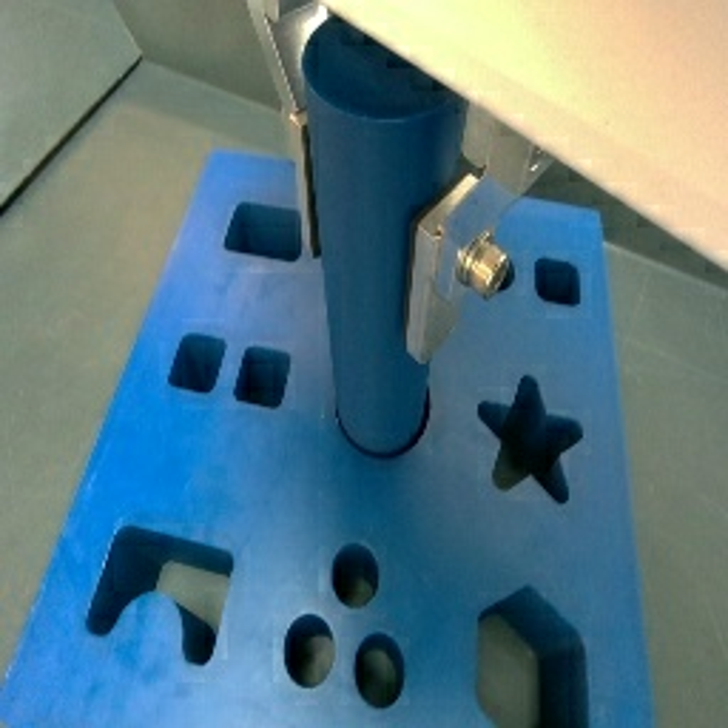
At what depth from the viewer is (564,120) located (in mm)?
64

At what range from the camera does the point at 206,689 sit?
0.158 m

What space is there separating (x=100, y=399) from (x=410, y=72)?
24.0 cm

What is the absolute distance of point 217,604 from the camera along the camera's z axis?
21.2cm

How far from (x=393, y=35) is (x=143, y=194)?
0.301m

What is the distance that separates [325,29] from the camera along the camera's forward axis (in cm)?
10.5

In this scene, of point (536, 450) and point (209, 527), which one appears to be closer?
point (209, 527)

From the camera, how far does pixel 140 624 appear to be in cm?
16.7

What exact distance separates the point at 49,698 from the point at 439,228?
0.180 m

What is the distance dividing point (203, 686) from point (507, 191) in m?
0.158

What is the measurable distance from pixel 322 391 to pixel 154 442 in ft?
0.249

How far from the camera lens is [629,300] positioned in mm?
283

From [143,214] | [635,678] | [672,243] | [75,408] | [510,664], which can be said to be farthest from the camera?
[143,214]

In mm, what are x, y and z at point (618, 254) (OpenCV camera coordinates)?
(177, -55, 296)

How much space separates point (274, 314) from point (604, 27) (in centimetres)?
17.8

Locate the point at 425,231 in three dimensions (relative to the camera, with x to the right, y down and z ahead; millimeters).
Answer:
(17, -24, 107)

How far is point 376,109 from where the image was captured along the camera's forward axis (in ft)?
0.310

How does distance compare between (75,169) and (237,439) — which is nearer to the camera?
(237,439)

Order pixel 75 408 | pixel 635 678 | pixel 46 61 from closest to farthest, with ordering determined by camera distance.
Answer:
1. pixel 635 678
2. pixel 75 408
3. pixel 46 61

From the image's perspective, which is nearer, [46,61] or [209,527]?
[209,527]

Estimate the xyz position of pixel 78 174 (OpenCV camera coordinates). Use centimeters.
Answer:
(-21.2, -10.8, 33.5)

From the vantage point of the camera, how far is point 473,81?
2.76 inches

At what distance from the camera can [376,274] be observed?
0.123m
